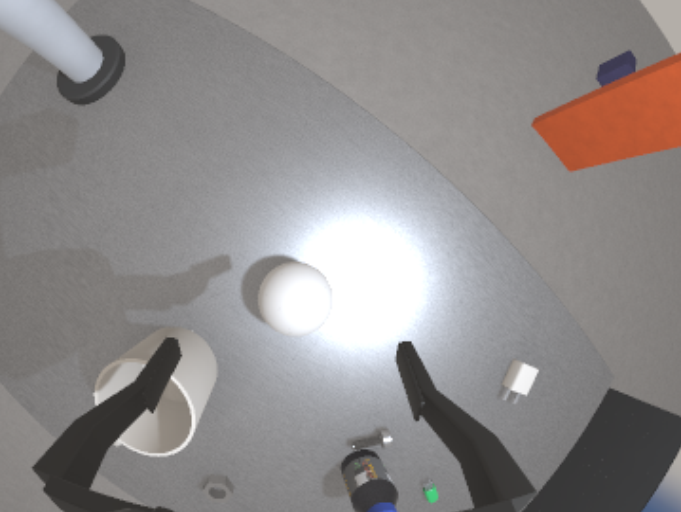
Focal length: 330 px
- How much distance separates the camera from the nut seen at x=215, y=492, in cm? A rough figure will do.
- The camera is 30 centimetres from the nut seen at x=215, y=492.
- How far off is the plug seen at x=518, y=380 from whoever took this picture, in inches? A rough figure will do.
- Looks like 14 inches.
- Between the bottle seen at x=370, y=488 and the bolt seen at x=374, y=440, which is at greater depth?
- The bolt is the farther one.
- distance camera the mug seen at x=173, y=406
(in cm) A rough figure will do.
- Roughly 28 centimetres.
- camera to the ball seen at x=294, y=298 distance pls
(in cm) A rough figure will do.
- Roughly 26 centimetres from the viewpoint.
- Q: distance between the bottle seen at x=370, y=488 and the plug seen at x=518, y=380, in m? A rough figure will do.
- Close to 0.22 metres.
